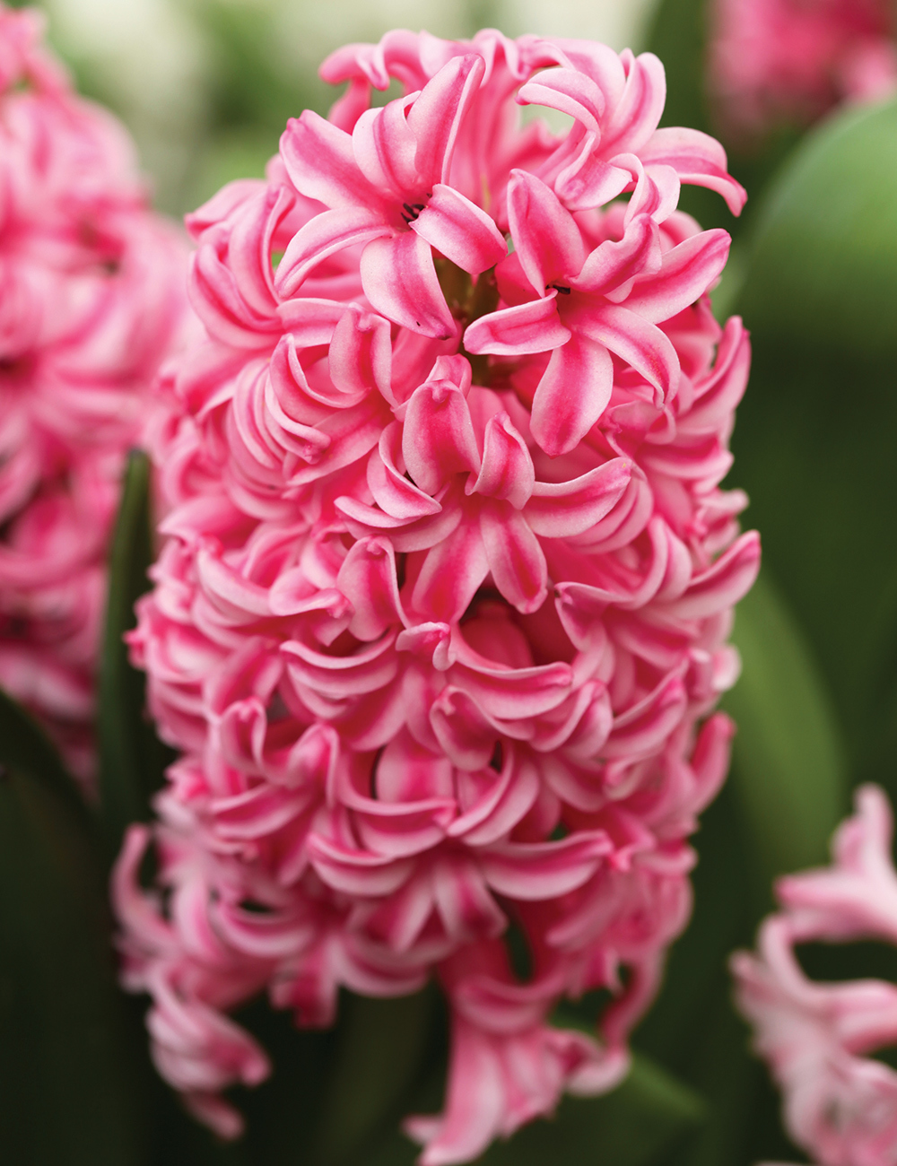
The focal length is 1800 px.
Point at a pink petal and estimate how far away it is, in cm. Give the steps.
Location: (443, 116)
Endpoints: (423, 187), (468, 54)
Apparent size = √((468 − 423)² + (187 − 54)²) = 140 px
Real size ≈ 1.9 cm
Depth = focal length × real size / apparent size = 1800 × 1.9 / 140 = 24.4 cm
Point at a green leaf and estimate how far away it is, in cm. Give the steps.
Location: (117, 675)
Endpoints: (115, 850), (135, 451)
Apparent size = √((135 − 115)² + (850 − 451)²) = 400 px
Real size ≈ 7.1 cm
Depth = focal length × real size / apparent size = 1800 × 7.1 / 400 = 31.9 cm
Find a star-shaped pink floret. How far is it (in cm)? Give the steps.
Location: (590, 308)
Endpoints: (532, 431), (640, 214)
Apparent size = √((640 − 532)² + (431 − 214)²) = 242 px
Real size ≈ 3.2 cm
Depth = focal length × real size / apparent size = 1800 × 3.2 / 242 = 23.8 cm
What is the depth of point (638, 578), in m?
0.260
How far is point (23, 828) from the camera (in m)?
0.297
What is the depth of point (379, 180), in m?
0.243
